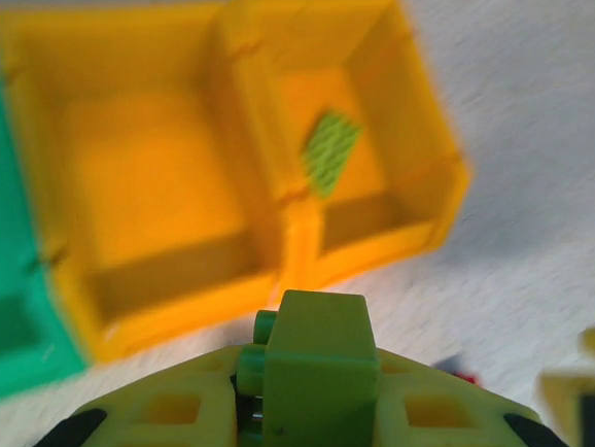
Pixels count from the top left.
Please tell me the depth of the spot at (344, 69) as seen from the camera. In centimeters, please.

It's 33.0 cm away.

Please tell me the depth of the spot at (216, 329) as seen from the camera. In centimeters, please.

It's 26.6 cm away.

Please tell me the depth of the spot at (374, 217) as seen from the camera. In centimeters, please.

It's 31.6 cm away.

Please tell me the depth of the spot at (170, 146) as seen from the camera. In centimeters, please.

It's 27.6 cm away.

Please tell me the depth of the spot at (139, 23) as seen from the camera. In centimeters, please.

It's 21.6 cm away.

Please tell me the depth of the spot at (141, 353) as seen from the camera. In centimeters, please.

It's 24.9 cm away.

